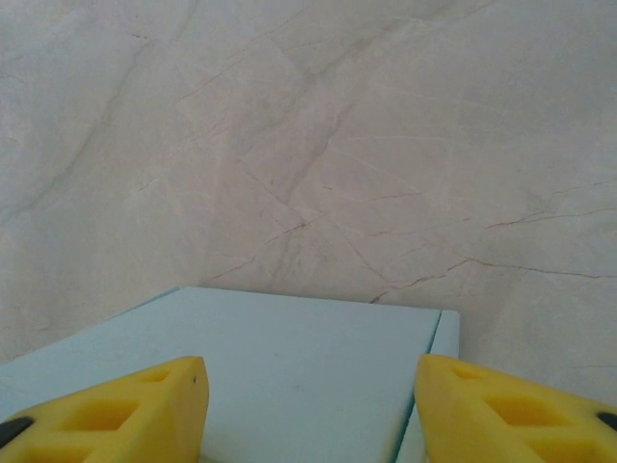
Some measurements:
depth of the point at (x=509, y=207)
(A) 31.6 cm
(B) 15.8 cm
(C) 7.9 cm
(D) 63.0 cm
B
How far does the camera sit from the point at (x=288, y=118)?
(A) 12.9 cm
(B) 7.8 cm
(C) 4.8 cm
(D) 21.1 cm
D
i need the depth for the point at (x=546, y=416)
(A) 12.2 cm
(B) 6.6 cm
(C) 40.9 cm
(D) 22.3 cm
B
In the actual world, the point at (x=288, y=118) is how far from the point at (x=592, y=17)?
(A) 9.8 cm
(B) 13.9 cm
B
How far does the camera sit from the point at (x=141, y=403)?
(A) 0.8 cm
(B) 6.9 cm
(C) 3.3 cm
(D) 1.6 cm
B
Depth estimate for the point at (x=592, y=17), please.
(A) 7.2 cm
(B) 15.0 cm
B
How far does the point at (x=142, y=297) lie from the point of view of this shot?
(A) 35.8 cm
(B) 25.2 cm
B
What depth would a depth sensor at the camera report for the point at (x=500, y=316)?
(A) 44.2 cm
(B) 26.3 cm
(C) 15.7 cm
C
